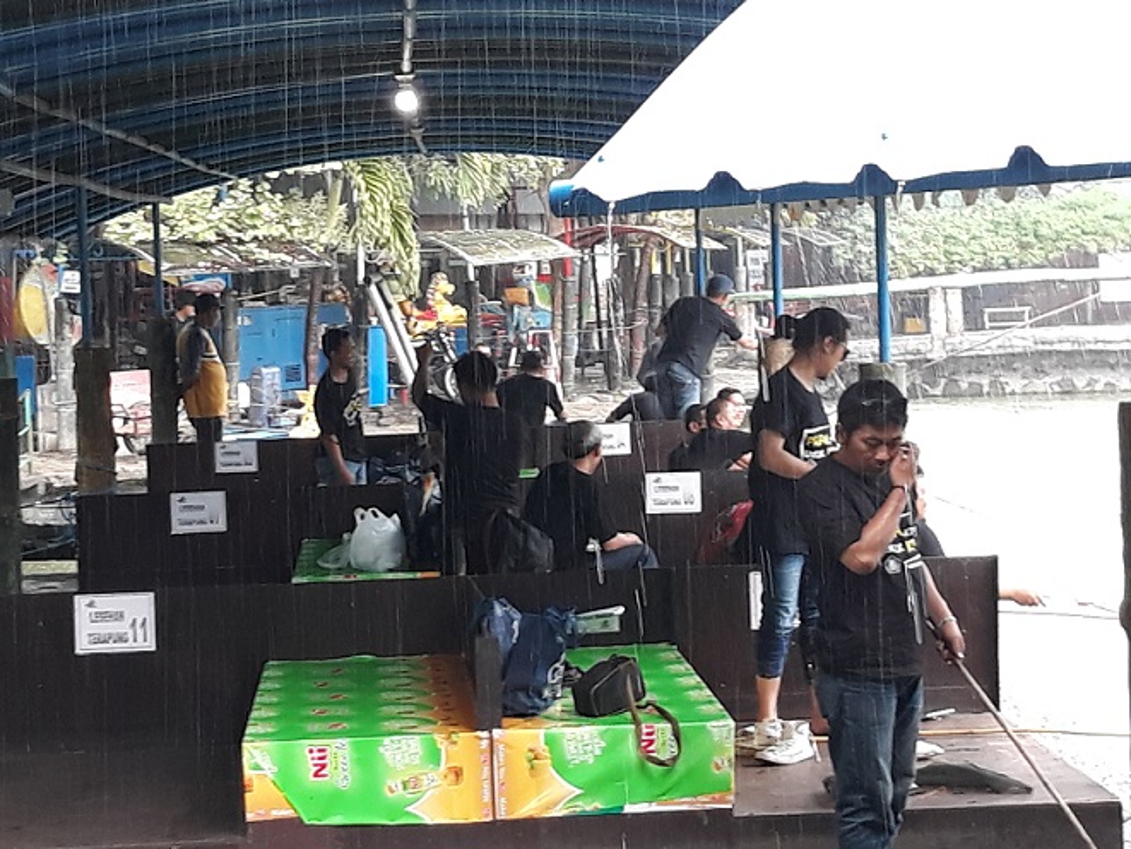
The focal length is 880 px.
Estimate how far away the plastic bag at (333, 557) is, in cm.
436.3
